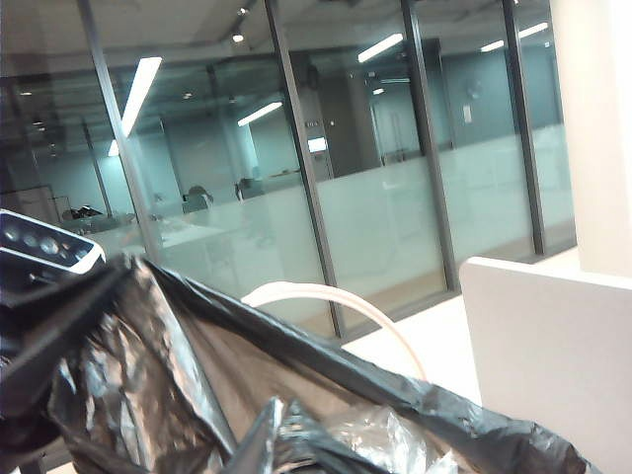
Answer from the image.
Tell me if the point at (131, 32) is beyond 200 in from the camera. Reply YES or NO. NO
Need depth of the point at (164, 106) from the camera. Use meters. 2.767 m
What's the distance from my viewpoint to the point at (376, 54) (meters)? 3.274 m
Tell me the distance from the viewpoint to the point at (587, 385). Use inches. 24.5 in
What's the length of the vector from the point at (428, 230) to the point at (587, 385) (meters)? 2.919 m
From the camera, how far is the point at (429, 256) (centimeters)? 351.3 cm
